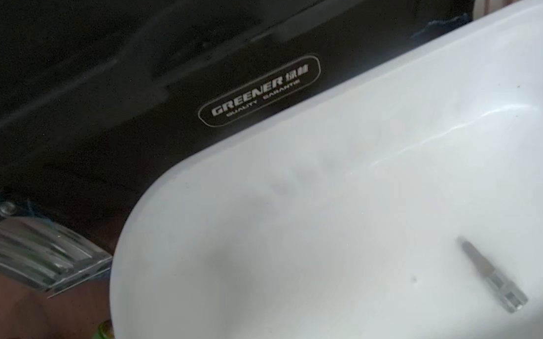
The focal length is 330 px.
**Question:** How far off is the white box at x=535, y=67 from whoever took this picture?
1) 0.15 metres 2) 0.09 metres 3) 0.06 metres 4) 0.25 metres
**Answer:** 1)

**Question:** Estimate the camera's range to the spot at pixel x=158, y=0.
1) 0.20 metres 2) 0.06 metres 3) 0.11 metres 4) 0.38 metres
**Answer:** 3)

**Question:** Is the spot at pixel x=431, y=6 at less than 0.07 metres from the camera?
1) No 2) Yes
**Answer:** 1)

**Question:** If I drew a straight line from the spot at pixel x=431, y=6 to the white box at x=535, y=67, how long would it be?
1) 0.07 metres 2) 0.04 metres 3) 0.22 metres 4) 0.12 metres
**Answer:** 1)

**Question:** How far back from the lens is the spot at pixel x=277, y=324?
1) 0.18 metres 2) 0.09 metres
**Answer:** 1)

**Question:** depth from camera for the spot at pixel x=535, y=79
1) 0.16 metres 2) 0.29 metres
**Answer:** 1)

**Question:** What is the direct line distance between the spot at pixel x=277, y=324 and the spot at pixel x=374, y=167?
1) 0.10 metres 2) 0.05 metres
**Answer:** 1)

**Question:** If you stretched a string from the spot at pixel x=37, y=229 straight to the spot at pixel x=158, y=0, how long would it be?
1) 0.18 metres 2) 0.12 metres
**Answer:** 2)

